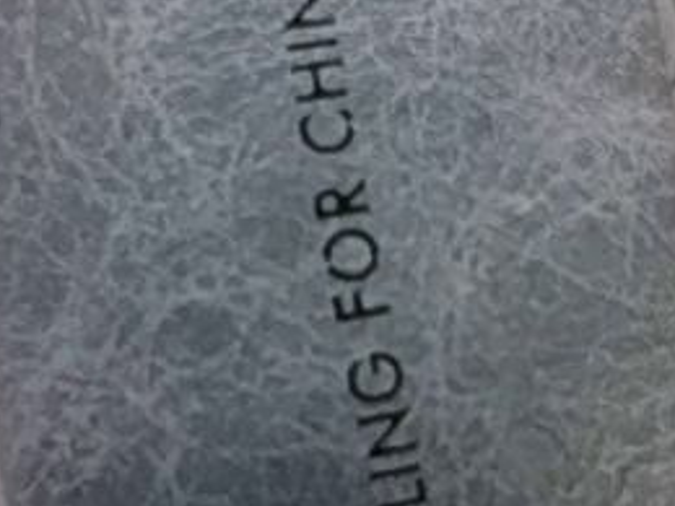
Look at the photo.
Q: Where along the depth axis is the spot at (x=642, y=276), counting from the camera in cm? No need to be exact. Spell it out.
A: Seven centimetres
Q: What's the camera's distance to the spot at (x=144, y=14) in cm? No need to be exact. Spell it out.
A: Seven centimetres
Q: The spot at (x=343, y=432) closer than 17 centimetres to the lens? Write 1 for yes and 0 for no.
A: 1
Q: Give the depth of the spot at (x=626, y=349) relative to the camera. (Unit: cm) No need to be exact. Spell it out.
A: Seven centimetres
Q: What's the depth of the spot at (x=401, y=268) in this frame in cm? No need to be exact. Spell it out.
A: Seven centimetres
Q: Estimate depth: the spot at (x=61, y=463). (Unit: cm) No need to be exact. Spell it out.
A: Seven centimetres
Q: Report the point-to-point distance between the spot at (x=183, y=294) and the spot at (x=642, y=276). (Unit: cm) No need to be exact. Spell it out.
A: Four centimetres
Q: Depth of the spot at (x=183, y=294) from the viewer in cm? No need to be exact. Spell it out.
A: Seven centimetres
